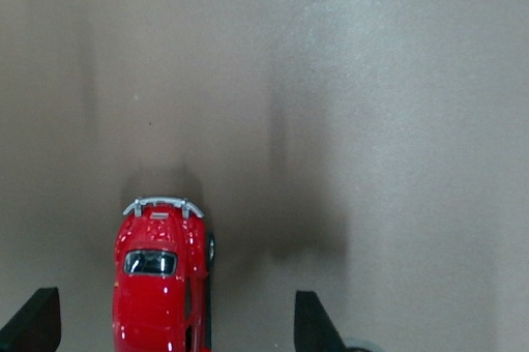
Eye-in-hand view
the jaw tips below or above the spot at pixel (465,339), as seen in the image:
above
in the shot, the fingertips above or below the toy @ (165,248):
below
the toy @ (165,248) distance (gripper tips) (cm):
2.2
